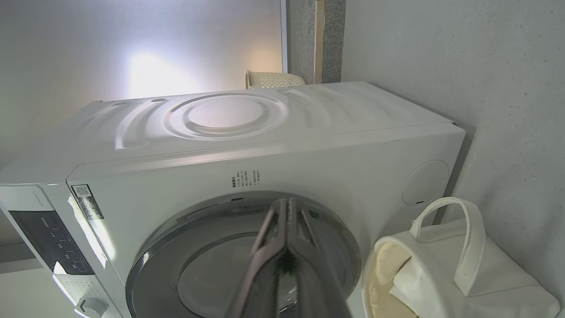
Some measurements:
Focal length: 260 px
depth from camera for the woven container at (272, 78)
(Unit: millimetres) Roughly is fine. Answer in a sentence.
Seen from the camera, the woven container at (272, 78) lies at a depth of 1106mm.
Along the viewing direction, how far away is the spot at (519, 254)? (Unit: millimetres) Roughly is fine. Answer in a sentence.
From the look of it, the spot at (519, 254) is 425mm from the camera.
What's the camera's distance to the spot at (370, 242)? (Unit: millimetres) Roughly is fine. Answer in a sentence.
The estimated depth of the spot at (370, 242) from the camera is 579mm.
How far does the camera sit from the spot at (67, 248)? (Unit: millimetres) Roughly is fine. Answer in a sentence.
From where the picture was taken, the spot at (67, 248) is about 426mm away.
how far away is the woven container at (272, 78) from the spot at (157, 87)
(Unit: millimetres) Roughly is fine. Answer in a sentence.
The estimated distance from the woven container at (272, 78) to the spot at (157, 87) is 551mm.
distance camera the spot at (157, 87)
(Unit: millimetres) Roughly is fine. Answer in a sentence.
The depth of the spot at (157, 87) is 1232mm.
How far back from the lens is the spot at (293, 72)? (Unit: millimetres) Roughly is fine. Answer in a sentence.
Looking through the camera, the spot at (293, 72) is about 1288mm away.
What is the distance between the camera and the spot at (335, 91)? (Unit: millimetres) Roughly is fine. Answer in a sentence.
The camera is separated from the spot at (335, 91) by 757mm.
